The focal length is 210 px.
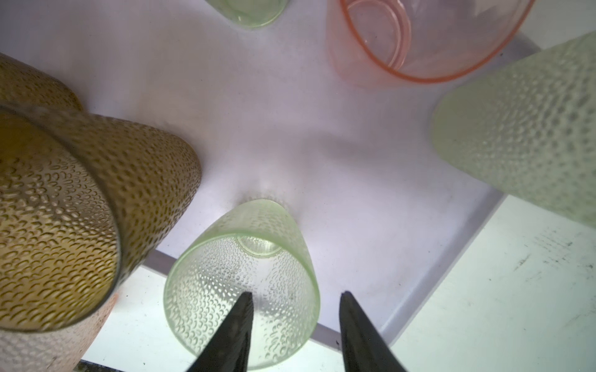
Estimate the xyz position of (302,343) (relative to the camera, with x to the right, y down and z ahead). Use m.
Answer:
(0.003, 0.077, 0.106)

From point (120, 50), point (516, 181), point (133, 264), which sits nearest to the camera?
point (133, 264)

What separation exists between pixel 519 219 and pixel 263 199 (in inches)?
8.70

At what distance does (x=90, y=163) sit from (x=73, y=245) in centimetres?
7.4

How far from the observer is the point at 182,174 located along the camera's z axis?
0.118 metres

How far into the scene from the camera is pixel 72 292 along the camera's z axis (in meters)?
0.088

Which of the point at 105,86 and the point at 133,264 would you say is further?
the point at 105,86

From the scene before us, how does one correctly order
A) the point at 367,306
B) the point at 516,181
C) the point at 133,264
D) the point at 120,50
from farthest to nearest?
1. the point at 367,306
2. the point at 120,50
3. the point at 516,181
4. the point at 133,264

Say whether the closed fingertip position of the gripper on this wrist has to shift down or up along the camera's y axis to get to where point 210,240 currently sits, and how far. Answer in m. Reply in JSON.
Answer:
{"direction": "up", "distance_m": 0.027}

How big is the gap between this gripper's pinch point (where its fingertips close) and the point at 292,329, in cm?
3.1

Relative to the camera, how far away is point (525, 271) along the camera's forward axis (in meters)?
0.195

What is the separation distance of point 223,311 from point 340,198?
0.108 m

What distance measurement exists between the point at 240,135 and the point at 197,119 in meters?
0.031

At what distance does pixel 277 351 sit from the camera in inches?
4.34

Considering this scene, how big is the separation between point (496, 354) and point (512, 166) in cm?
24.0

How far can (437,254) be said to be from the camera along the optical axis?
7.20 inches

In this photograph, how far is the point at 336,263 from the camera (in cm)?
18.2

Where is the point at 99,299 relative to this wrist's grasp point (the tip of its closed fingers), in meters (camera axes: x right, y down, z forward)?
(-0.072, -0.010, -0.017)

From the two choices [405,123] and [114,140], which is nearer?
[114,140]

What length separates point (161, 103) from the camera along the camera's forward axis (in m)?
0.145

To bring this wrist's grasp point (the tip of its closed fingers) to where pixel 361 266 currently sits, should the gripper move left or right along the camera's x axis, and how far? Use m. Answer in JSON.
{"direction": "right", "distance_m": 0.057}

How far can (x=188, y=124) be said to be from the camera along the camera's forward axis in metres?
0.149

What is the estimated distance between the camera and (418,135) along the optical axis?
0.517ft

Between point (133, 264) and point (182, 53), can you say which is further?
point (182, 53)

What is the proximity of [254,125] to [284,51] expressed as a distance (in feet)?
0.163

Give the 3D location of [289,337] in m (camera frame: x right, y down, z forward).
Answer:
(-0.004, 0.078, 0.112)

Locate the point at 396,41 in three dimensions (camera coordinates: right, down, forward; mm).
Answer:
(67, -90, 142)
